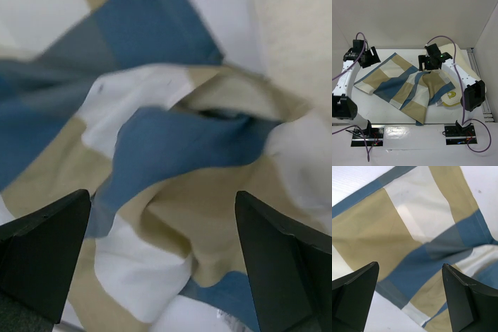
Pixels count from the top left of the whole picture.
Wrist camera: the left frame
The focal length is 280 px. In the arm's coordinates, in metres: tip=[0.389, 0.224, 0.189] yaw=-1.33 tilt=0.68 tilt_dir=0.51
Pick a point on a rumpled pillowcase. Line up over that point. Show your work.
Rumpled pillowcase: pixel (173, 141)
Where the gripper would land: (192, 157)
Error right in the picture ≈ -0.015 m
Error up in the picture ≈ 0.015 m
Picture right, in the arm's axes = (cos(yaw), sin(yaw)) = (cos(-1.33), sin(-1.33)) = (0.238, -0.971)
Picture up, in the arm's axes = (-sin(yaw), cos(yaw)) = (0.971, 0.238)
Move = error right × picture right + error up × picture up = -0.015 × (0.238, -0.971) + 0.015 × (0.971, 0.238) = (0.011, 0.018) m
New position = tip + move = (0.389, 0.224) + (0.011, 0.018) = (0.400, 0.242) m
Length of the move = √(0.011² + 0.018²) = 0.021 m
Lined up to begin with (within 0.02 m)? 0.021 ≥ 0.02, so no
